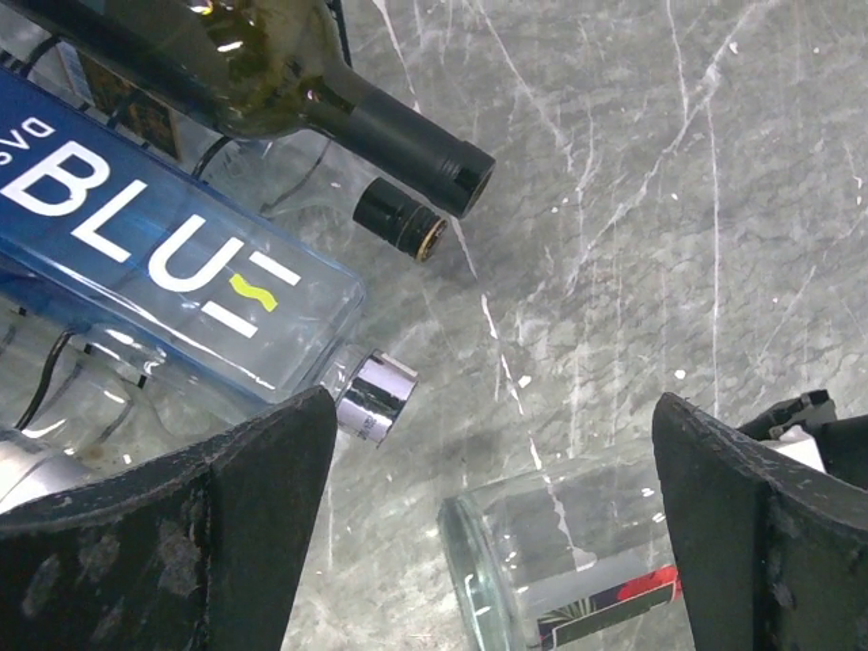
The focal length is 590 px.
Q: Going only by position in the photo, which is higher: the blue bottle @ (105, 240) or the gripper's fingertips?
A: The blue bottle @ (105, 240).
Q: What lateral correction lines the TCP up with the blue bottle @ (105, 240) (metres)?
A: Left by 0.130 metres.
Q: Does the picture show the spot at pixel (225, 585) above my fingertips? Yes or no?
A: No.
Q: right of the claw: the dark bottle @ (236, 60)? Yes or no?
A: No.
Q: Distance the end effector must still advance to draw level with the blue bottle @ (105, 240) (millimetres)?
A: Approx. 61 millimetres.
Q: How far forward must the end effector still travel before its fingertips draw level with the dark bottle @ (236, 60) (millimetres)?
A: Approx. 136 millimetres.
